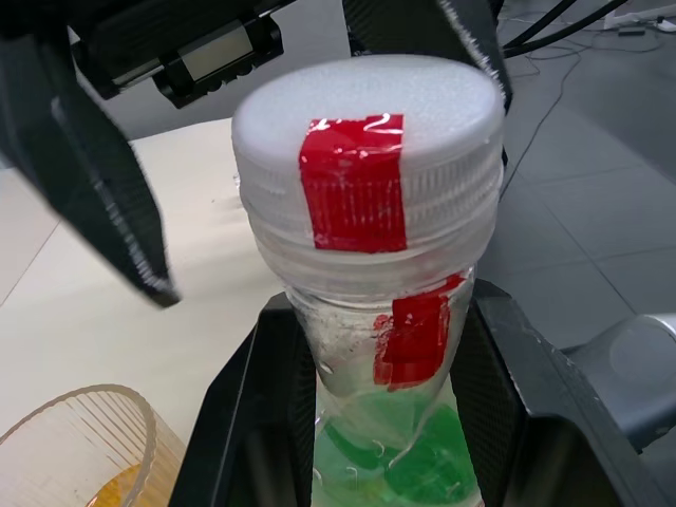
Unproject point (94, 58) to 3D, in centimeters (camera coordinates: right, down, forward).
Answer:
(-5.5, -4.4, 9.5)

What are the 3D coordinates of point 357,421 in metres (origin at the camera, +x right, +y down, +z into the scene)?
(0.004, 0.034, 0.082)

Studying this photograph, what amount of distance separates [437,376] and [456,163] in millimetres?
37

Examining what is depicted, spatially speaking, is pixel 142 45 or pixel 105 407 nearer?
pixel 142 45

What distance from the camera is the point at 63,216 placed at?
0.07 meters

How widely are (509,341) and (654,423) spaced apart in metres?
0.35

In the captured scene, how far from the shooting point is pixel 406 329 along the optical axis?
61 millimetres

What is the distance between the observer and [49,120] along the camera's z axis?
69 mm

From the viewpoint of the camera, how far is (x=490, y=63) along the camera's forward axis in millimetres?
63

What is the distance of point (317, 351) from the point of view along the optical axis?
68 mm

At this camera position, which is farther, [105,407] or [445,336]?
[105,407]

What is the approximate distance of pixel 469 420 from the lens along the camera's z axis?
0.234 ft

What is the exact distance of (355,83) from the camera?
0.06 metres

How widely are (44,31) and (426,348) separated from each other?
90 mm

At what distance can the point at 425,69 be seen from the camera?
0.200ft

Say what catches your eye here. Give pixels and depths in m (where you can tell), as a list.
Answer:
- white cap (368, 99): 0.057 m
- glass (49, 449)

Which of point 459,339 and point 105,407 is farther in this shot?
point 105,407

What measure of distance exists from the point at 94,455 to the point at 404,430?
152 mm
